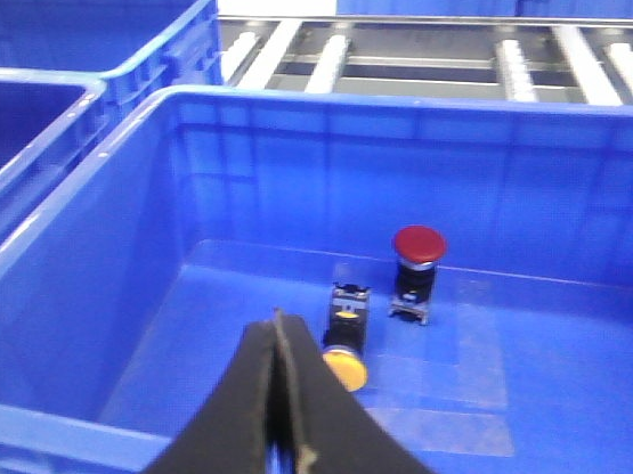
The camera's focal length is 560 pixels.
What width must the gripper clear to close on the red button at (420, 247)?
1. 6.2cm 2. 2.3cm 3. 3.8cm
3.
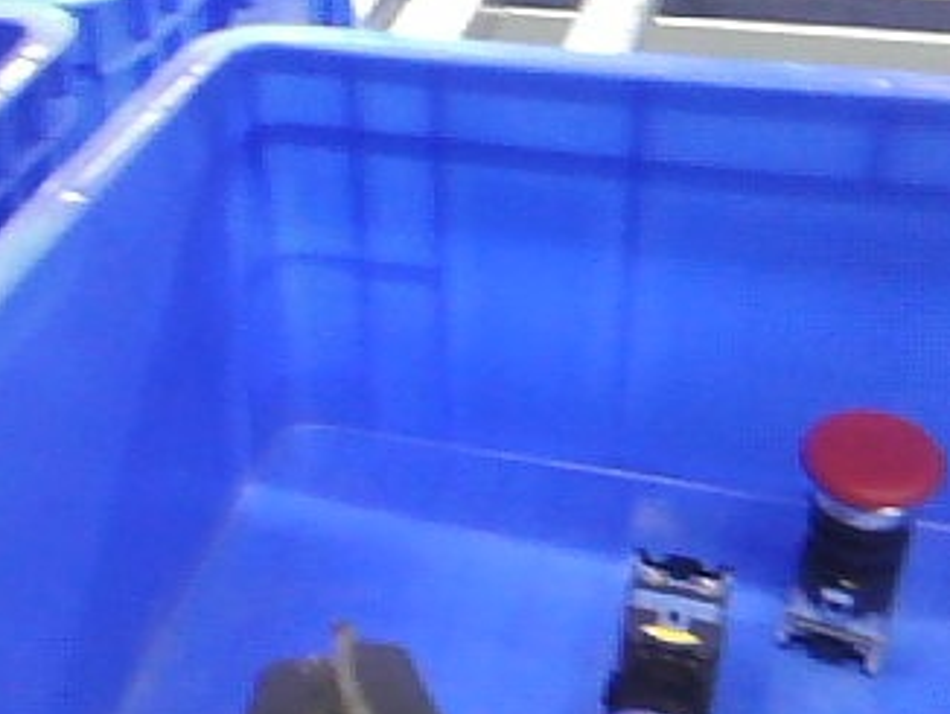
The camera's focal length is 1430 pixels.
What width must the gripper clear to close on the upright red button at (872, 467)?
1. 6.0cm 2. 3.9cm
2.
